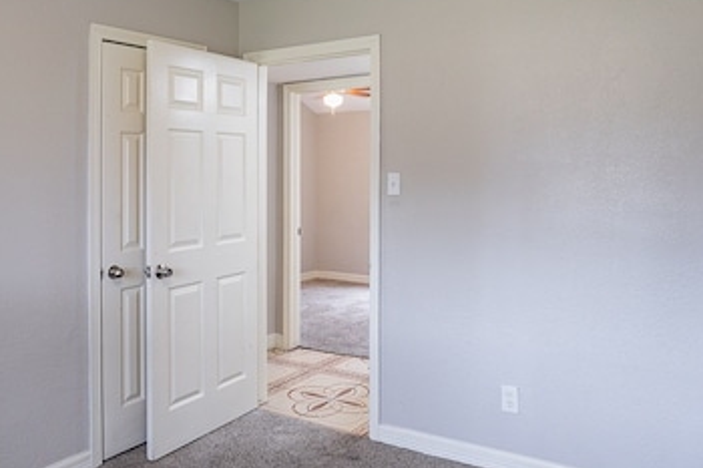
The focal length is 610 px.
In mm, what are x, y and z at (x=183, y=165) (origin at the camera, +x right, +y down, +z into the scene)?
(-866, -361, 3138)

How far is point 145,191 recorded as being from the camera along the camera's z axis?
3019mm

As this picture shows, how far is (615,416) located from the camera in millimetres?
2727

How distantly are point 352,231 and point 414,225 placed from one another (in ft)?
17.0

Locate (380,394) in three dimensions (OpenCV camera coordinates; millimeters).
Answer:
(154, 833, 3330)

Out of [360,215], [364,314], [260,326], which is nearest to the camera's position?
[260,326]

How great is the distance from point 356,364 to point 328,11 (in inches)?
102

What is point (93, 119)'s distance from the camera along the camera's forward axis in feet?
9.44

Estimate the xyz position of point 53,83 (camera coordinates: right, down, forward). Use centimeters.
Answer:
(-135, -69, 272)

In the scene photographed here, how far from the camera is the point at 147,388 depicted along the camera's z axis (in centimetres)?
306

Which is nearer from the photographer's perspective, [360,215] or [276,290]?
[276,290]

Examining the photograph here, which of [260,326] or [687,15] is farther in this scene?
[260,326]

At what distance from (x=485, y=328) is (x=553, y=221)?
2.02 feet

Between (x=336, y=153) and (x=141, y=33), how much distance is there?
17.6 ft

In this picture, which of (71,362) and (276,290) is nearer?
(71,362)

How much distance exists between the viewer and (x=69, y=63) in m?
2.77

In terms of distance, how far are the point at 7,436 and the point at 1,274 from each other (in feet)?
2.28

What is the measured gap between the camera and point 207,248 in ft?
10.9

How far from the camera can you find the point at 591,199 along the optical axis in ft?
8.79

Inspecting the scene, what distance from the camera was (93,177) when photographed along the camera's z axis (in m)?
2.90

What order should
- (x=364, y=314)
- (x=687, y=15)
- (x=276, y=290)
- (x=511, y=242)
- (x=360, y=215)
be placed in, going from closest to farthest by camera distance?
1. (x=687, y=15)
2. (x=511, y=242)
3. (x=276, y=290)
4. (x=364, y=314)
5. (x=360, y=215)

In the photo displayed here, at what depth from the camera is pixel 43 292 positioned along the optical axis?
9.04 feet

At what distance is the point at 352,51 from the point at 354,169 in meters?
5.00
